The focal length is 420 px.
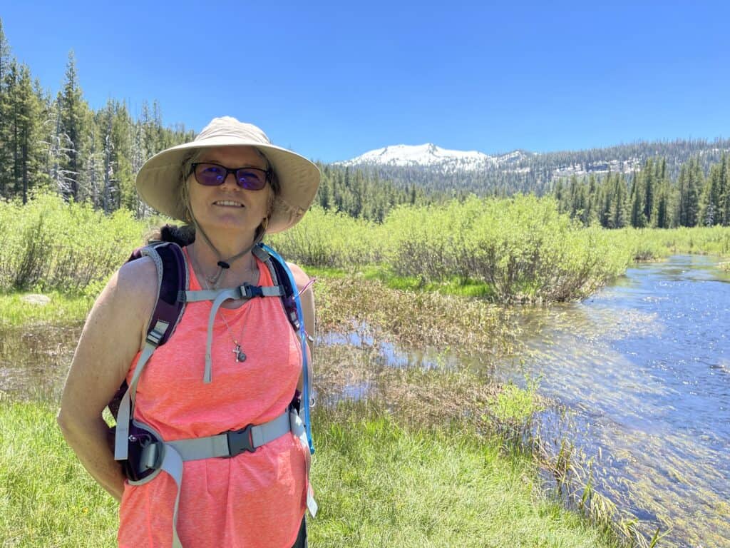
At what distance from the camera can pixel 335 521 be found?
11.5 feet

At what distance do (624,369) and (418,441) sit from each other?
21.9 feet

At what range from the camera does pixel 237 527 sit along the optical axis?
1414 millimetres

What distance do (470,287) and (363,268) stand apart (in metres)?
11.0

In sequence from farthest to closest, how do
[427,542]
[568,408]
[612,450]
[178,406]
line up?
[568,408] > [612,450] > [427,542] > [178,406]

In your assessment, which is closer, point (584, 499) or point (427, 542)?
point (427, 542)

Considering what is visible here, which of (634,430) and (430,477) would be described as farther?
(634,430)

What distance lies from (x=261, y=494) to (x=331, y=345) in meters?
9.08

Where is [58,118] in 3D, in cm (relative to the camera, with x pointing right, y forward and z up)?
(-4002, 5509, 2027)

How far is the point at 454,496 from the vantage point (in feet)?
12.7

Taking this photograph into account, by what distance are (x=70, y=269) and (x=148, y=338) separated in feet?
56.4

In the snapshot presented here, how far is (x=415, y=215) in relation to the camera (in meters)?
22.3

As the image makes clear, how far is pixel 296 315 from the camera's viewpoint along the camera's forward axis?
168 cm

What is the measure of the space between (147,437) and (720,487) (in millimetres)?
6556

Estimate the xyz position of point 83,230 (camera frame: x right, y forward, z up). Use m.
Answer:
(-9.68, 14.51, 1.51)

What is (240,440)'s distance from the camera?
1429 mm

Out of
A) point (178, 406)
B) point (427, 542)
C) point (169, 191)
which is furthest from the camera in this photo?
point (427, 542)

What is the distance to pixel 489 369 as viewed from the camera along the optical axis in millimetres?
8961

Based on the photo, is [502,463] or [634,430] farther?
[634,430]

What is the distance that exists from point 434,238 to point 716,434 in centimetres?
1453

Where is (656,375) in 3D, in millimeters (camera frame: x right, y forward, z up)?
(6212, 8992, -2167)

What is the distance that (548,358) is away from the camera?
32.9 feet

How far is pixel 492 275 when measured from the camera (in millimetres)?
17266
